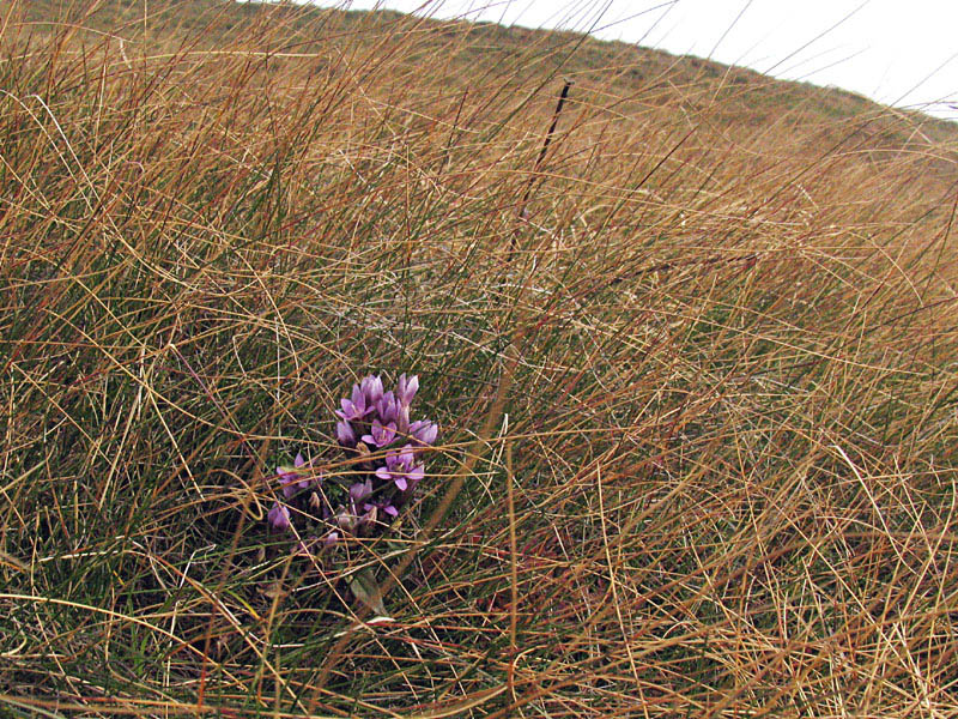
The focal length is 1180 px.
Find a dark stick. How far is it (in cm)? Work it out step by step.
Position in the image: (540, 163)
Edges: (509, 259), (567, 79)
Apparent span = √((567 - 509)² + (259 - 79)²) = 189 px
Actual span ≈ 20.0 cm
Distance from the camera = focal length × actual span / apparent span = 1180 × 20.0 / 189 = 124.9 cm
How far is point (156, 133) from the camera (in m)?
1.066
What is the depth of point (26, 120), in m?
1.069
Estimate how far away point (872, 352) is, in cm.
114.4
